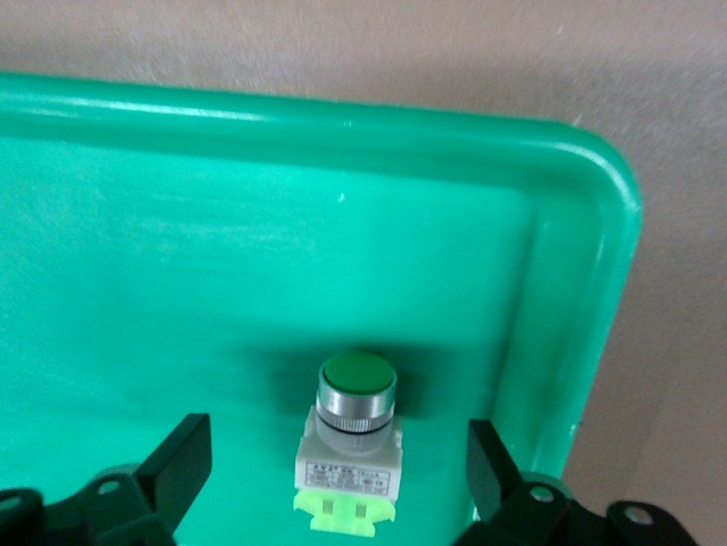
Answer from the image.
Give me the depth of the spot at column 210, row 460. (in millimeters)
153 mm.
Give me the depth of the spot at column 571, row 189. (in millimeters)
123 mm.
Give me the depth of the spot at column 678, row 300. (in millimeters)
153 mm.
Give me the depth of the spot at column 440, row 30. (in millimeters)
127 mm.
Give me the depth of the spot at column 616, row 181. (in millimeters)
112 mm.
